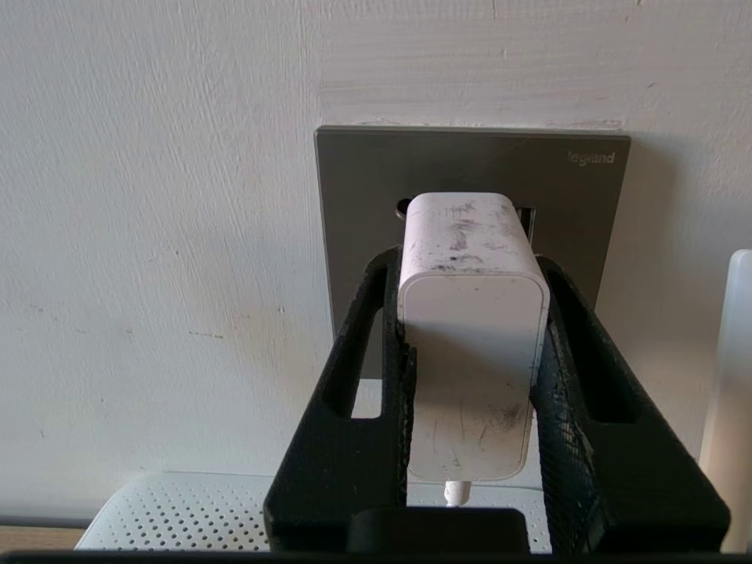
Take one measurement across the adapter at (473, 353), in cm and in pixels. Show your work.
True size ≈ 7.1 cm
Edge pixels: (473, 193), (473, 481)
Size in pixels = 481 - 193 = 288 px
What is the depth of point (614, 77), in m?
0.142
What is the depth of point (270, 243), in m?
0.171
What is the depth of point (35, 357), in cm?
19.9
